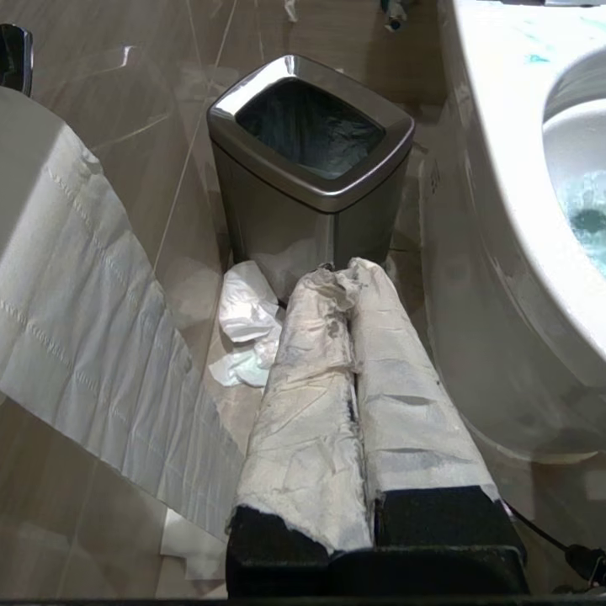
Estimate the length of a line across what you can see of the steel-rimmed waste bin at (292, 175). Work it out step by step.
Physical size ≈ 24.3 cm
Edge pixels: (220, 190), (408, 153)
Apparent size = √((408 - 220)² + (190 - 153)²) = 192 px
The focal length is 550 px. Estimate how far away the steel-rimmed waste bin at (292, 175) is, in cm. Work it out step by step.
Depth = focal length · physical size / apparent size = 550 · 24.3 / 192 = 69.6 cm
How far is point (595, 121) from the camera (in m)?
0.59
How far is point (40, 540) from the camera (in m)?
0.38
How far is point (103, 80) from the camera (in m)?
0.42
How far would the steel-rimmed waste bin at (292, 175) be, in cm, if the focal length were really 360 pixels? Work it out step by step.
Depth = focal length · physical size / apparent size = 360 · 24.3 / 192 = 45.6 cm
